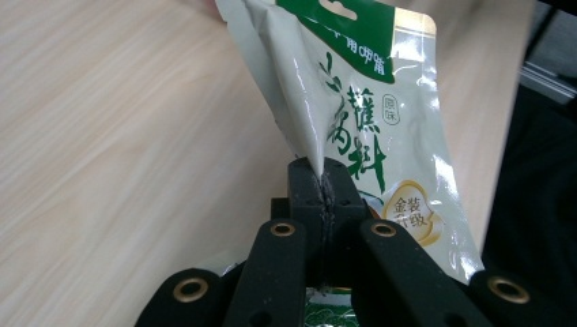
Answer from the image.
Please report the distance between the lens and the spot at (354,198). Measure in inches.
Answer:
3.3 inches
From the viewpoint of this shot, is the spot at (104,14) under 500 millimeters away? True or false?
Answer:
true
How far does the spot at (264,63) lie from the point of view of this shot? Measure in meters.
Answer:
0.102 meters
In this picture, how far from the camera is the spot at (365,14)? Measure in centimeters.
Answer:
15.0 centimeters
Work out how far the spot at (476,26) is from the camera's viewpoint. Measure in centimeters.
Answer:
30.0 centimeters
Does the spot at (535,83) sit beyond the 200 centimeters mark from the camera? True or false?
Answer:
false
